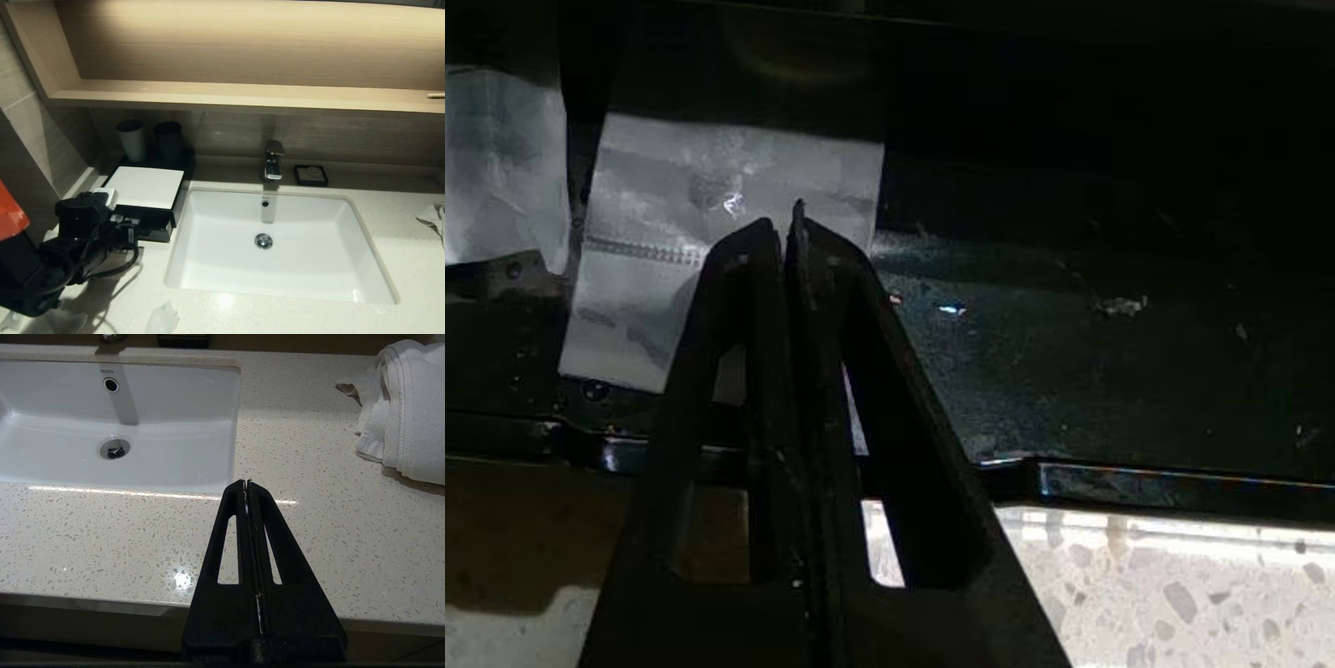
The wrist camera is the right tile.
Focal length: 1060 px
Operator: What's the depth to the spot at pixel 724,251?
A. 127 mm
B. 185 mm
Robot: A
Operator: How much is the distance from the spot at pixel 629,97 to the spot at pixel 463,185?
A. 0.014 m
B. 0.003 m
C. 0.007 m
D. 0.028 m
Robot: D
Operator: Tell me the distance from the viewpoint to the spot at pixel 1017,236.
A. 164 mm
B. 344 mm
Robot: A
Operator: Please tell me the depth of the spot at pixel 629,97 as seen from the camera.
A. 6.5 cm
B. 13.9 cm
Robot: B
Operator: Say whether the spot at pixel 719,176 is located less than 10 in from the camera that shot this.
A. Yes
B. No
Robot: A
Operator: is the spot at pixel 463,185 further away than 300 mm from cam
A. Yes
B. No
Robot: B
